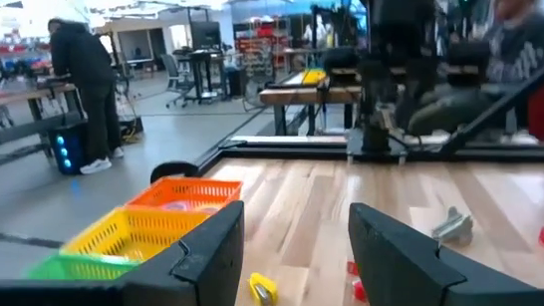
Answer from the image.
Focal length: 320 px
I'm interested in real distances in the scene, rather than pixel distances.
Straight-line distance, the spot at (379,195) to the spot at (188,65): five hundred forty-nine centimetres.
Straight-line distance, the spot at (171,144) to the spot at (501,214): three hundred ninety-six centimetres.
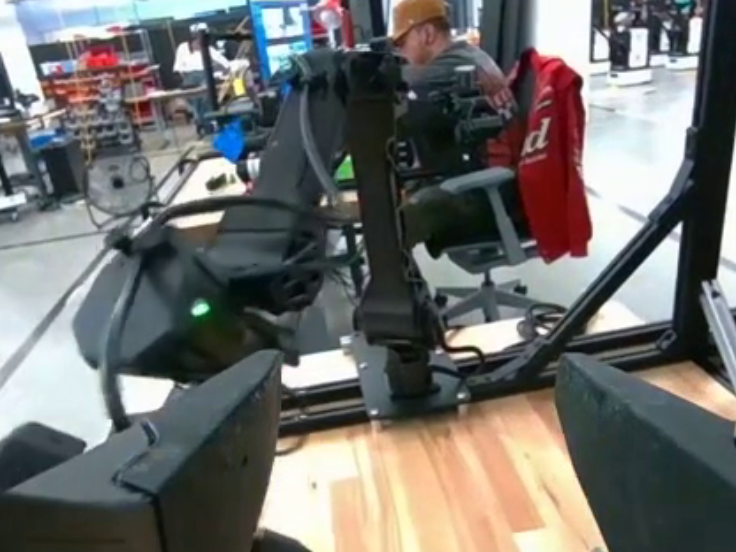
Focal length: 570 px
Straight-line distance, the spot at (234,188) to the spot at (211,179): eleven centimetres.
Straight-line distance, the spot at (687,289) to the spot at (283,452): fifty-three centimetres.
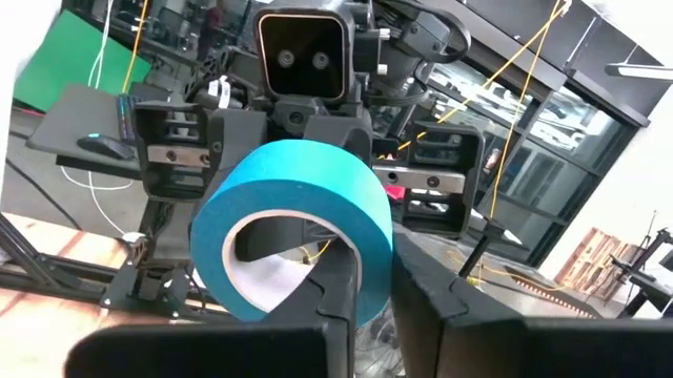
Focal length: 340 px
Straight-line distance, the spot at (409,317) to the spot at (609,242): five hundred seven centimetres.
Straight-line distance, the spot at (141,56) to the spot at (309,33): three hundred sixty-two centimetres.
